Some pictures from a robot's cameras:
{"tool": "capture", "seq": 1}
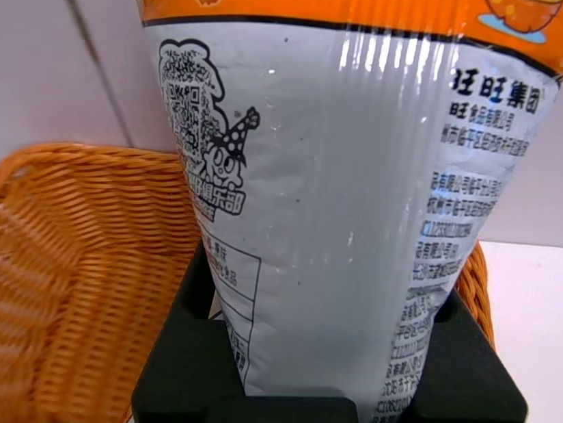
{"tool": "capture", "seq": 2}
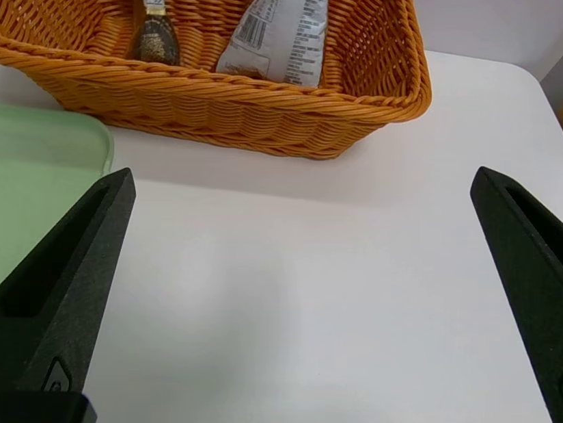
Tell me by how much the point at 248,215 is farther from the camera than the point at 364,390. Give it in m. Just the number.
0.058

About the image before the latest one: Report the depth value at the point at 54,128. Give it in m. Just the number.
0.273

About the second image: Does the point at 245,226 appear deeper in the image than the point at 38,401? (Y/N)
Y.

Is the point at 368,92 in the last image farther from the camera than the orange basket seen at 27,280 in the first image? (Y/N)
Y.

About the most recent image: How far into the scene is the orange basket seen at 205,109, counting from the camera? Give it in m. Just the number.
0.304

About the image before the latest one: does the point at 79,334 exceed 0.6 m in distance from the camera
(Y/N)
N.

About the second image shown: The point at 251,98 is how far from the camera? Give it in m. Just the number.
0.267

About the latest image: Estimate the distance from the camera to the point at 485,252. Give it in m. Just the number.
0.341

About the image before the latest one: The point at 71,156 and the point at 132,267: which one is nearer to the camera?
point at 71,156

